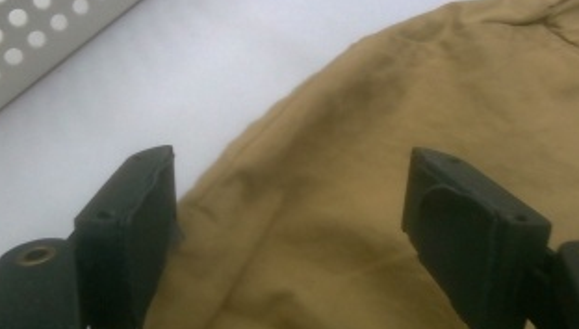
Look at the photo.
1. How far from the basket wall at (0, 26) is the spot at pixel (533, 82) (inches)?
Just about 10.2 inches.
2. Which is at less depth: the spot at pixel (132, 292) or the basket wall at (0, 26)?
Looks like the spot at pixel (132, 292).
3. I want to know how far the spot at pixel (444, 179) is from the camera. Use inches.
Estimated at 3.4 inches.
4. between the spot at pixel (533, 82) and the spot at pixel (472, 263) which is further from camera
Looks like the spot at pixel (533, 82).
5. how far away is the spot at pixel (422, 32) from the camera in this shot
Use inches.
Roughly 8.3 inches.
